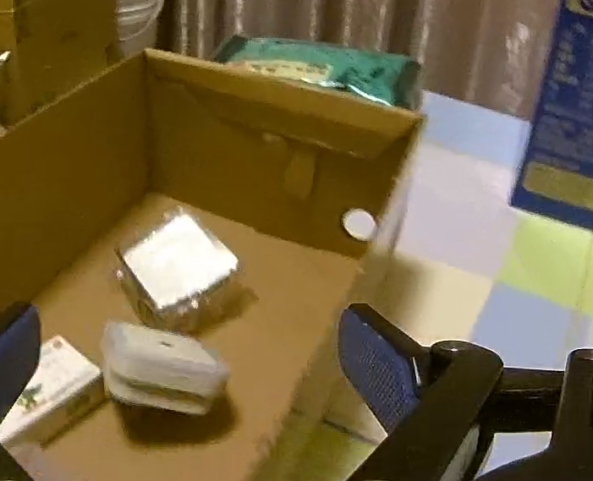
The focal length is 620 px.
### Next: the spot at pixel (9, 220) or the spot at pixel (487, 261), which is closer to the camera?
The spot at pixel (9, 220).

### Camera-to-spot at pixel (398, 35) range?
58.9 in.

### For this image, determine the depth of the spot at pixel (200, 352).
Maybe 13.3 in.

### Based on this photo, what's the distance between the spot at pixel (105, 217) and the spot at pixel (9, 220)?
I get 4.3 in.

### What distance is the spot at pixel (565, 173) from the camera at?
It's roughly 20.2 in from the lens.

